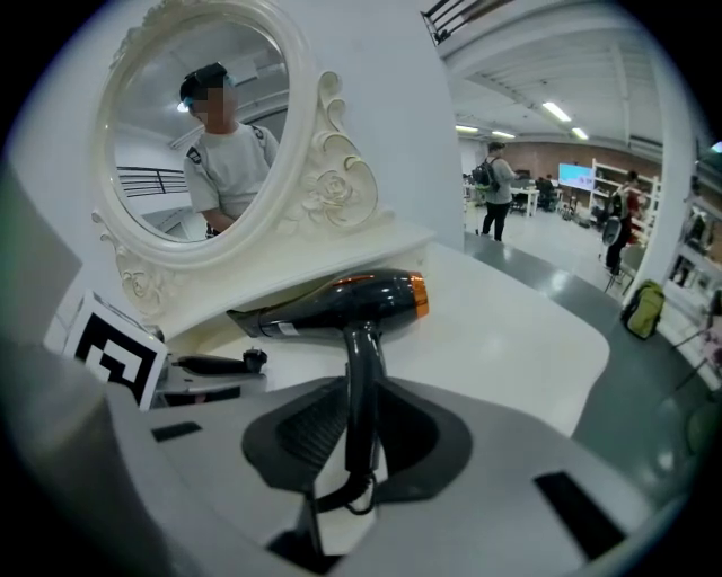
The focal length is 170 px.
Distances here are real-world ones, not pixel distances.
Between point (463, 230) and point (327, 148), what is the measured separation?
17.98 inches

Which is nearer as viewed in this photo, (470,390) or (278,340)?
(470,390)

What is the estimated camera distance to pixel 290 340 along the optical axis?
257 mm

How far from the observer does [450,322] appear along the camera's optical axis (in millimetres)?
221

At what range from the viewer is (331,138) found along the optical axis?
0.772ft

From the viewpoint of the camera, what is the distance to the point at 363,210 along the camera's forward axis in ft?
1.038

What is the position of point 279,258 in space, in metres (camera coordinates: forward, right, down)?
(0.319, -0.171, -0.062)

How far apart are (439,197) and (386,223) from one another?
200 mm

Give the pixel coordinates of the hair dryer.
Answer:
[339,296]

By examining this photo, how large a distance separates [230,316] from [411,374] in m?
0.286

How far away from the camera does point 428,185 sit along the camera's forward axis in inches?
14.90

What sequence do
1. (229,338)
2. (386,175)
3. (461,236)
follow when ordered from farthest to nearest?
(461,236), (386,175), (229,338)

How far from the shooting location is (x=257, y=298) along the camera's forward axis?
0.746ft

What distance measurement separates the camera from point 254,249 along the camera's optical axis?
29.3cm

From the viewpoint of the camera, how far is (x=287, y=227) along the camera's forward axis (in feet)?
0.977

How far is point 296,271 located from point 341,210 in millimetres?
148

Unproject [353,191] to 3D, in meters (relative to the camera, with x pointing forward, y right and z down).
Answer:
(0.289, -0.020, -0.182)

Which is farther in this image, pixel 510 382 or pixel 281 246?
pixel 281 246
